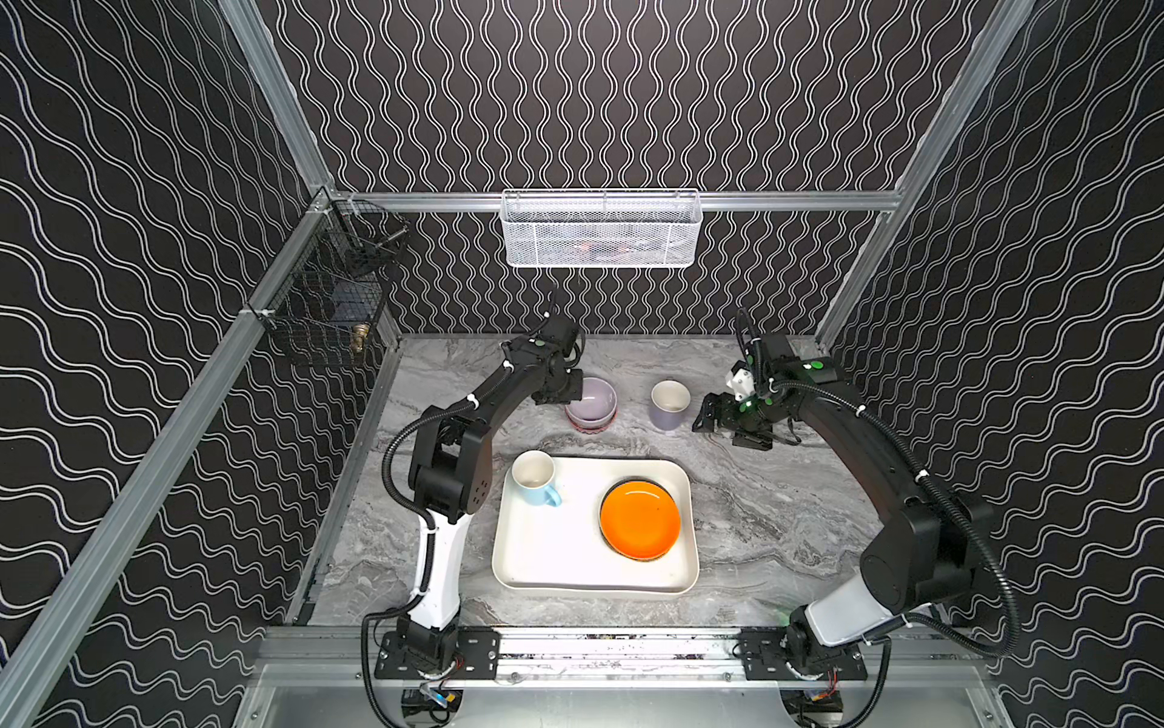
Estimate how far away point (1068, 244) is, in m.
0.614
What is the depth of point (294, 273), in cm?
78.7
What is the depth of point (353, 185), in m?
0.945
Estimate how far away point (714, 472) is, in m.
0.979
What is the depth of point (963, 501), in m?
0.445
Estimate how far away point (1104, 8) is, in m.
0.584
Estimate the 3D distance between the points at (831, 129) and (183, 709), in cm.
139.4
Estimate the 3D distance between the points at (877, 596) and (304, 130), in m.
1.143
